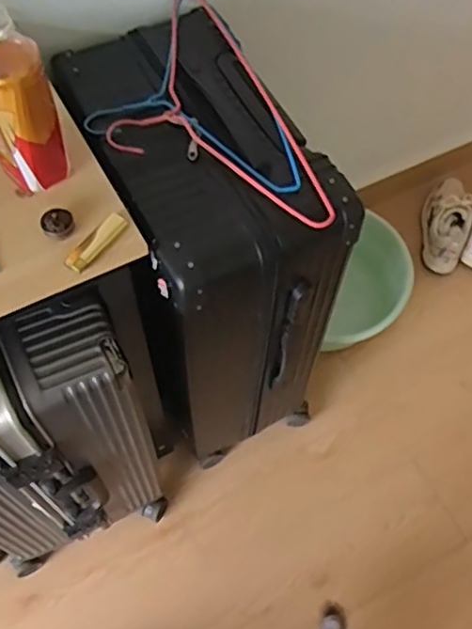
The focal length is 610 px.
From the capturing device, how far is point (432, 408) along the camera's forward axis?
1.310 metres

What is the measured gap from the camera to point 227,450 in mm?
1243

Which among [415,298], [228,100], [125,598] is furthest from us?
[415,298]

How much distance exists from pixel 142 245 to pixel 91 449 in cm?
30.7

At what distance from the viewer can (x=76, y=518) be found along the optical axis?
3.093 ft

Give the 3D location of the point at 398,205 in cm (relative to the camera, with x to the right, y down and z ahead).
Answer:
(40.0, -26.1, 157.8)

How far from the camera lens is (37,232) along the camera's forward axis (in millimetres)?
669

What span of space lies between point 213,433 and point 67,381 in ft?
1.646

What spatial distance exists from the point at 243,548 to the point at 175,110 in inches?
31.46

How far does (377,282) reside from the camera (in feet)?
4.389

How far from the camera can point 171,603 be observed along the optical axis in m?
1.108

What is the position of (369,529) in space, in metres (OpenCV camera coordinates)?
(0.270, 0.433, 1.186)

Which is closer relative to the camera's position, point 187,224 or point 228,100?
point 187,224

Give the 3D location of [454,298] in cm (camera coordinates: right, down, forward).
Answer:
(51.2, -3.2, 146.3)

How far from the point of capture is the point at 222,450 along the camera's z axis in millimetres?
1227

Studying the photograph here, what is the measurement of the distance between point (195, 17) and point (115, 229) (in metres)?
0.396

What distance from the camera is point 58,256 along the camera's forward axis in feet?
2.181

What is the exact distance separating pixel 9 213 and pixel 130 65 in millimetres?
331

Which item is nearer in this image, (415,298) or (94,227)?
(94,227)

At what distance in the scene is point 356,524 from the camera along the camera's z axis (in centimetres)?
119.0

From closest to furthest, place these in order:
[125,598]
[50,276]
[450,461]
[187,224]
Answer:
1. [50,276]
2. [187,224]
3. [125,598]
4. [450,461]

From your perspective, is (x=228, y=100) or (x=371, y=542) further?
(x=371, y=542)

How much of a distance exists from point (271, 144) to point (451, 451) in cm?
78.5
